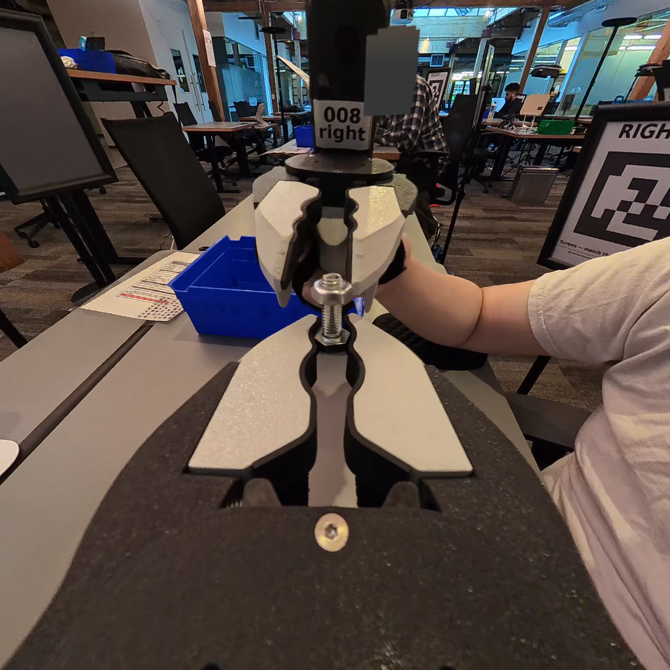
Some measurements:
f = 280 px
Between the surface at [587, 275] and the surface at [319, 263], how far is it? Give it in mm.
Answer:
300 millimetres
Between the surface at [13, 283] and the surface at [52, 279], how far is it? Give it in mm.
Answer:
240 millimetres
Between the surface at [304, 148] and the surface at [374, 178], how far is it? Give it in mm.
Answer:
1952 millimetres
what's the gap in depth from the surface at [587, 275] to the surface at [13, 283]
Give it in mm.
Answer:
1753 millimetres
